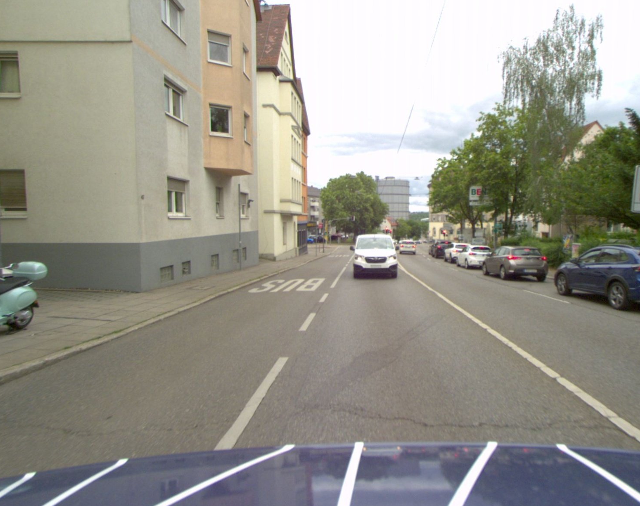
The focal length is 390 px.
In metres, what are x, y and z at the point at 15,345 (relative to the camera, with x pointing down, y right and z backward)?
(1.46, -4.79, -6.84)

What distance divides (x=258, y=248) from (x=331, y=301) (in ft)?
45.6

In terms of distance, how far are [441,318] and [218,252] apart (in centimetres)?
1150

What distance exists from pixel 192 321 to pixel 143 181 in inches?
197

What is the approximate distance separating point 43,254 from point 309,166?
35988 mm

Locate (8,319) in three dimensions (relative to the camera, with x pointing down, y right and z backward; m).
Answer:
(1.02, -4.73, -6.60)

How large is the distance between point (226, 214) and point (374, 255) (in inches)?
276

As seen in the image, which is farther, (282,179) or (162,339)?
(282,179)

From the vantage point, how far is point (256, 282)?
1596 cm

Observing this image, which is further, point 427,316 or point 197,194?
point 197,194

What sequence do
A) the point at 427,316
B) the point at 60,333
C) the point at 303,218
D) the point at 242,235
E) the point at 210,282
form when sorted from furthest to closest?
the point at 303,218
the point at 242,235
the point at 210,282
the point at 427,316
the point at 60,333

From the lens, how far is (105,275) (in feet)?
38.6

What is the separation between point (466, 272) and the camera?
22512 mm

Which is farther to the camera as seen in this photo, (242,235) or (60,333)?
(242,235)

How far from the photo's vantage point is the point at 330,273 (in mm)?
19757

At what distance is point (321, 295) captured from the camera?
39.1 ft

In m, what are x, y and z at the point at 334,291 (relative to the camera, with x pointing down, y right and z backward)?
(1.23, 0.52, -12.70)

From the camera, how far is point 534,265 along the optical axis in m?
15.0

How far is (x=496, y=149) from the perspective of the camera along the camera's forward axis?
112 ft

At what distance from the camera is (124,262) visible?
11638mm

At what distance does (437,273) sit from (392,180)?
1758 centimetres

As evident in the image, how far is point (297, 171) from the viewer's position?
33.4 m

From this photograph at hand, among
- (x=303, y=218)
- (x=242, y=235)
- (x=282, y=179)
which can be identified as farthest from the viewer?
(x=303, y=218)
